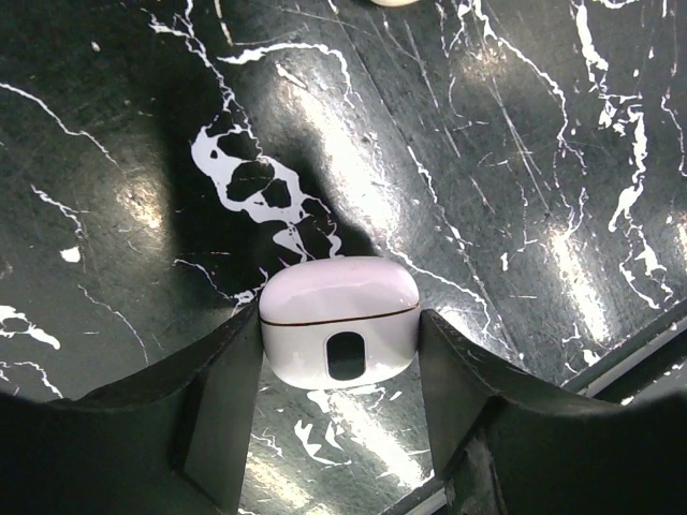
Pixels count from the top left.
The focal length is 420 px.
Kindly provide the distance between pixel x=589, y=258 and pixel x=248, y=168.
A. 102 mm B. 156 mm C. 240 mm
B. 156 mm
Pixel x=589, y=258 — depth?
A. 191 mm B. 343 mm
A. 191 mm
Tell me if pixel x=502, y=176 is nearer to the camera than 74 mm.
A. No B. Yes
A. No
What's the camera depth reading for pixel x=464, y=382?
A. 87 mm B. 51 mm
A. 87 mm
What's the z-distance of pixel x=550, y=253 from the camera?
A. 184 mm B. 78 mm C. 119 mm
A. 184 mm
Work out how far pixel x=248, y=168 is from the camera's viewpoint.
A. 287 mm B. 138 mm
B. 138 mm
Say the depth of pixel x=479, y=239.
A. 172 mm B. 306 mm C. 547 mm
A. 172 mm
Less than 200 mm from the camera: is that where pixel x=257, y=178 is?
A. No B. Yes
B. Yes
